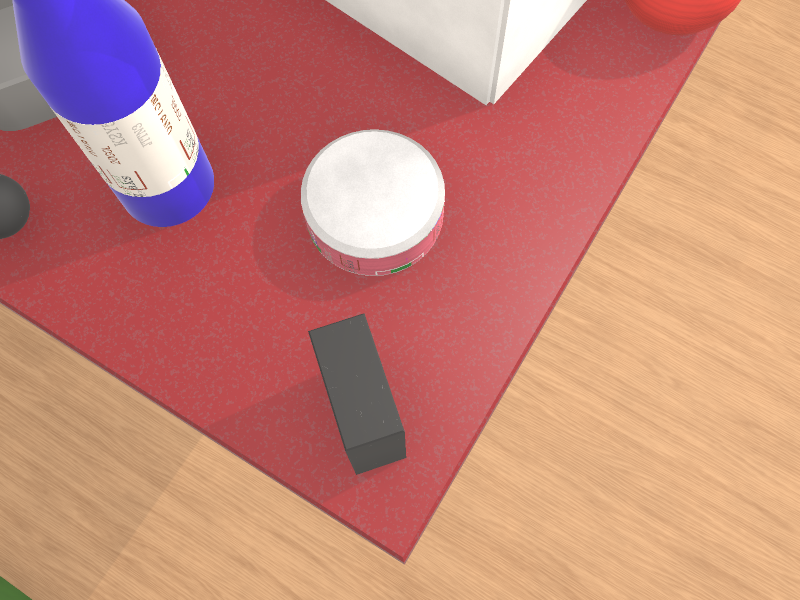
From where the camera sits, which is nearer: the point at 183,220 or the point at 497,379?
the point at 497,379

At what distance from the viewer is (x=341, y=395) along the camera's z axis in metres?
0.38

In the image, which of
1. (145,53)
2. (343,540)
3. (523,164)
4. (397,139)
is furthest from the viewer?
(343,540)

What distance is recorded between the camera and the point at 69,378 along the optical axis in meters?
1.18

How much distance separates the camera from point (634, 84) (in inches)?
20.92

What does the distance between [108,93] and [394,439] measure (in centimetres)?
21.2

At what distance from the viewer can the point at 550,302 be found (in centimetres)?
47.9

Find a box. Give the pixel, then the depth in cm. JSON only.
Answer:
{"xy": [359, 393], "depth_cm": 38.4}

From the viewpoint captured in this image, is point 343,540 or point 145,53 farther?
point 343,540

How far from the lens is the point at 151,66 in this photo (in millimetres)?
390

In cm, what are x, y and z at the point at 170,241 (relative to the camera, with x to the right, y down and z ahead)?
(-14.2, -3.6, 49.7)

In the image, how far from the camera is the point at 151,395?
0.46 m

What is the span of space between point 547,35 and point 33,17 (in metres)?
0.32

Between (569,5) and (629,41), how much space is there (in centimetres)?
4.9

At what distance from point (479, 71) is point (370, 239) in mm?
135

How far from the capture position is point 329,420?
1.496 ft

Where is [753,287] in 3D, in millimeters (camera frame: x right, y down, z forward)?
(533, -19, 1210)

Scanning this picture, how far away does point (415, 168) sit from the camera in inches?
18.59
